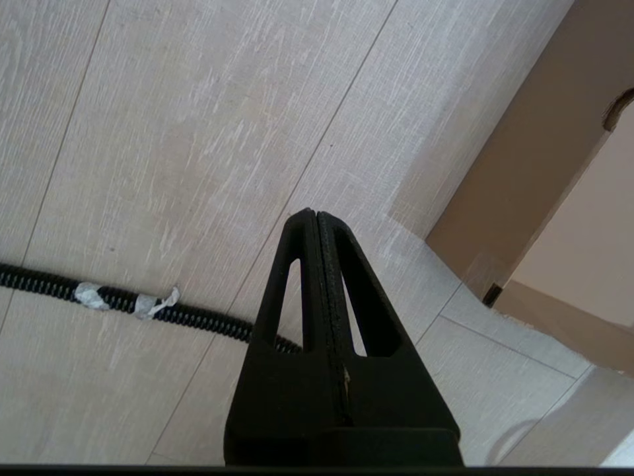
Q: What depth does the camera see pixel (111, 59) at?
A: About 317mm
Q: Which one is closer up, pixel (6, 83) or pixel (4, 441)?
A: Pixel (6, 83)
Q: Looking at this photo, what's the depth of pixel (619, 172)?
A: About 404mm
Q: Is pixel (530, 405) farther from the camera than pixel (8, 186)?
A: Yes
